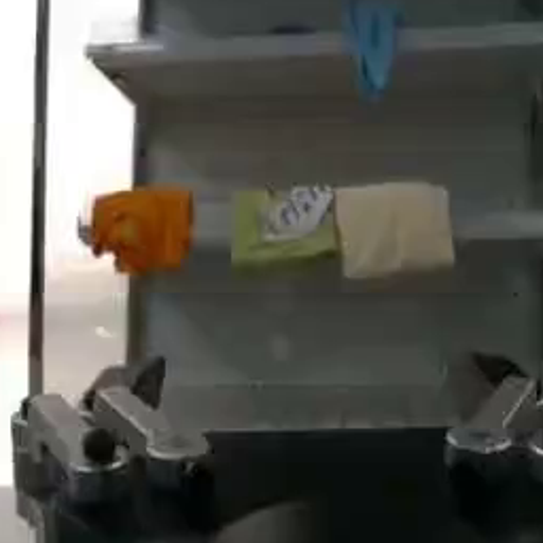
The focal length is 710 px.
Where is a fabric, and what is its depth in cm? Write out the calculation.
Pixel: (285, 219)
Opposite edges: (234, 229), (334, 223)
Size in pixels = √((334 − 234)² + (229 − 223)²) = 100 px
True size ≈ 17.3 cm
Depth = focal length × true size ÷ size in pixels = 710 × 17.3 ÷ 100 = 122.8 cm
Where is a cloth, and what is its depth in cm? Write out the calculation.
Pixel: (393, 215)
Opposite edges: (340, 234), (450, 223)
Size in pixels = √((450 − 340)² + (234 − 223)²) = 111 px
True size ≈ 18.6 cm
Depth = focal length × true size ÷ size in pixels = 710 × 18.6 ÷ 111 = 119.0 cm
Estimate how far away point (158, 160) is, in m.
1.67
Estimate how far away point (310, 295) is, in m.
1.58
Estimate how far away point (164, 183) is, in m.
1.67
